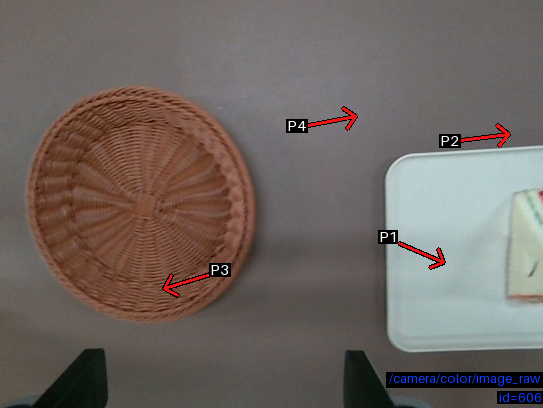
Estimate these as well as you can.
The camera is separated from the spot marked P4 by 52 centimeters.
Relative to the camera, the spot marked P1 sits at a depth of 53 centimeters.
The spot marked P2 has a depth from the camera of 51 centimeters.
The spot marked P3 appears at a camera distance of 54 centimeters.
